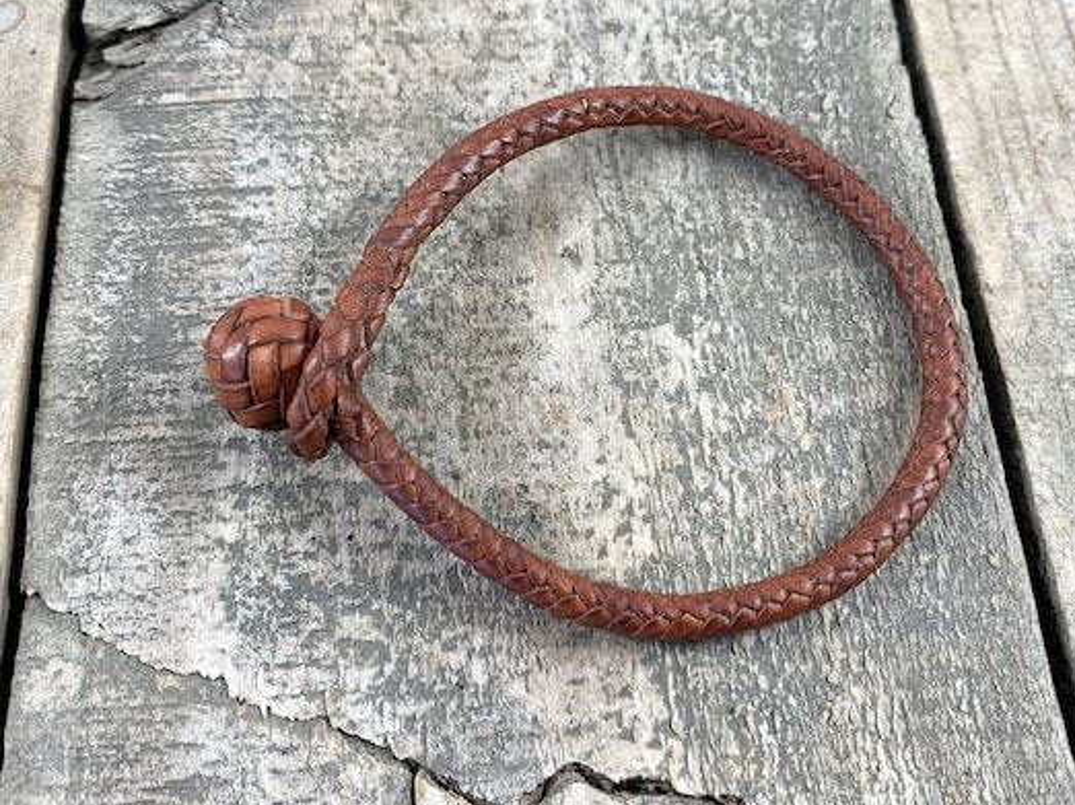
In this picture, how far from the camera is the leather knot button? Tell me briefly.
Close to 8.6 inches.
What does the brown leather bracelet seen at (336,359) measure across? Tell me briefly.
My estimate is 2.4 inches.
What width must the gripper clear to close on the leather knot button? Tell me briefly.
I'd say 0.6 inches.
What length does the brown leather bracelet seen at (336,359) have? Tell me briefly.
Around 3.5 inches long.
